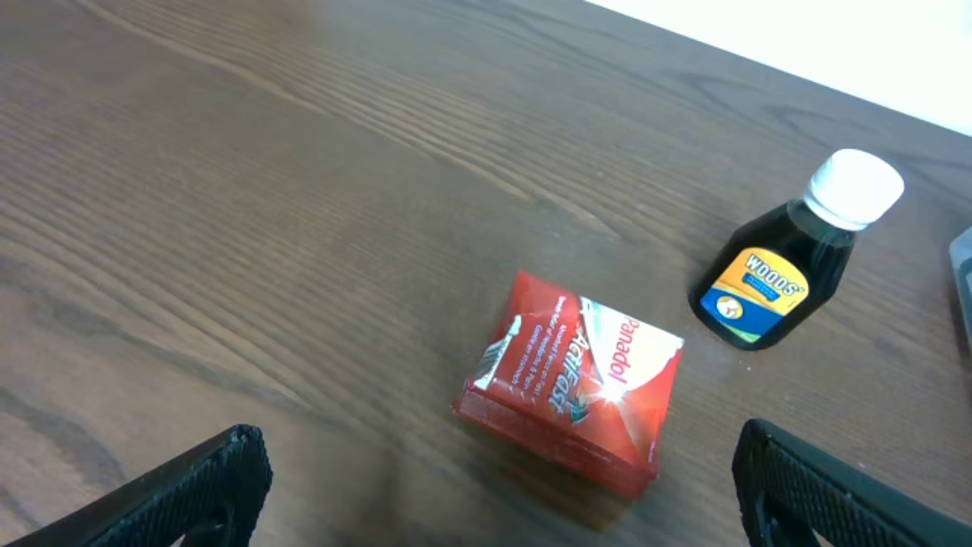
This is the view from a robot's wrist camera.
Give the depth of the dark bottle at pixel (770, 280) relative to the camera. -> around 23.4 centimeters
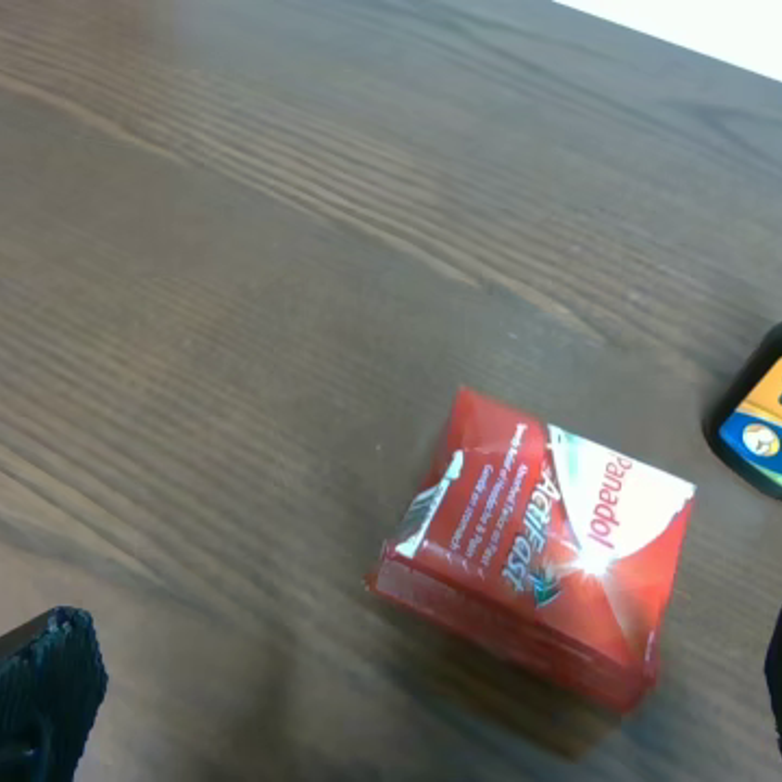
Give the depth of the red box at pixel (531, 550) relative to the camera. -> around 20.4 centimeters
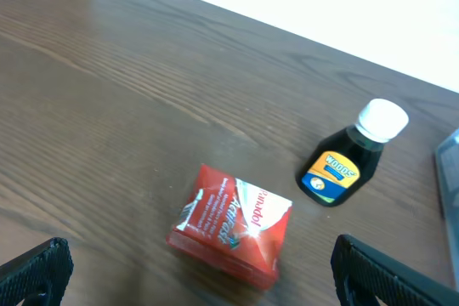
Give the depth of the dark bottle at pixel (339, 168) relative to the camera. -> around 24.0 centimeters
